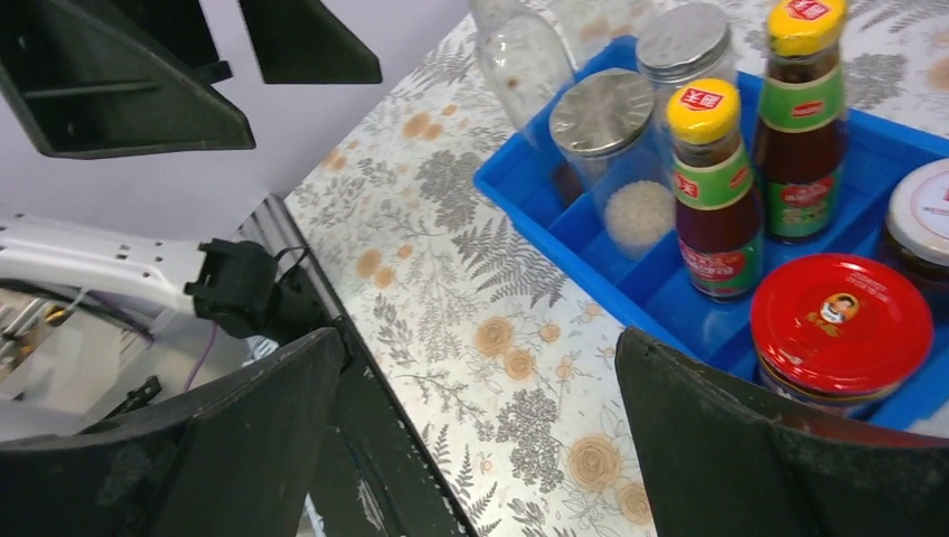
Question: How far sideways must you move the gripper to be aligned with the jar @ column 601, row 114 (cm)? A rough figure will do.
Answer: Right by 8 cm

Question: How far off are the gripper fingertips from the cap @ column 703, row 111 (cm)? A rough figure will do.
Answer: ~17 cm

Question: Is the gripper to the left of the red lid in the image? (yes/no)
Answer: Yes

